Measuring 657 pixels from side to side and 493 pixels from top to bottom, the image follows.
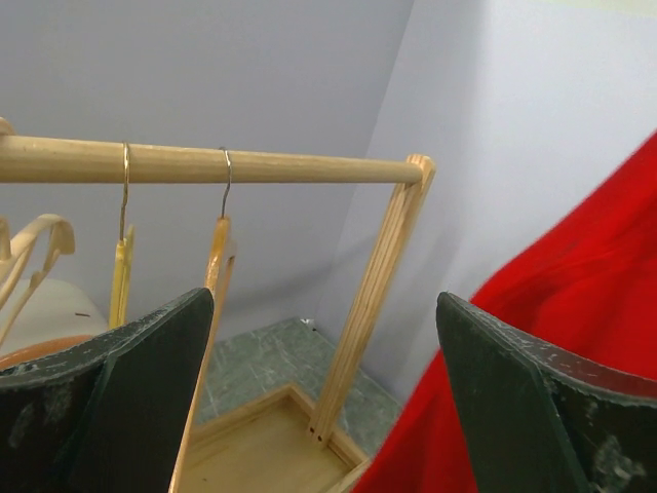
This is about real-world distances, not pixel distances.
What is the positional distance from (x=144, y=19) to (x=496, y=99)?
626mm

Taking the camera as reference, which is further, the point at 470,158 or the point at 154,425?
the point at 470,158

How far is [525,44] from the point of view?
0.732 m

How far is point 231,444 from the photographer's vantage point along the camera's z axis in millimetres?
732

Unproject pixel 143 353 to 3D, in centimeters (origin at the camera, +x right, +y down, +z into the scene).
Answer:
(-4.4, 2.5, 9.6)

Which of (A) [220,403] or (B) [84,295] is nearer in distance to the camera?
(B) [84,295]

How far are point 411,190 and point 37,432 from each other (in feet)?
1.817

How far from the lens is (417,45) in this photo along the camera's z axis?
0.874m

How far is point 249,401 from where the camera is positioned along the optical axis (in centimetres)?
78.2

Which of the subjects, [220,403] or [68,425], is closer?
[68,425]

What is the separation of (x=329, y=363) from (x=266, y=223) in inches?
15.52

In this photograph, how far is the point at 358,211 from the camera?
1.039 m

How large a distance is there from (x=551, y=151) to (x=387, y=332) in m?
0.547

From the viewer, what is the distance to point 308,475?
0.720 m

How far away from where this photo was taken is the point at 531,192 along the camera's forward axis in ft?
2.465

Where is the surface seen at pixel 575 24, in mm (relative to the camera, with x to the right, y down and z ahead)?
(422, -383, 677)

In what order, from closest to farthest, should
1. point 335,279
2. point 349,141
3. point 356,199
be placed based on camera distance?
1. point 349,141
2. point 356,199
3. point 335,279

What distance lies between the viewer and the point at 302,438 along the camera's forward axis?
2.580 ft

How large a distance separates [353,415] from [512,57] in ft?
2.610

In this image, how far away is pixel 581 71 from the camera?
67.7 centimetres

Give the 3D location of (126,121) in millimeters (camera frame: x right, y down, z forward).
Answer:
(-302, -192, 600)

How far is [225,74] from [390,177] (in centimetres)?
36.1

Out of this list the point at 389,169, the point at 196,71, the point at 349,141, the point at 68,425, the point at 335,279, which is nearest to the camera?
the point at 68,425
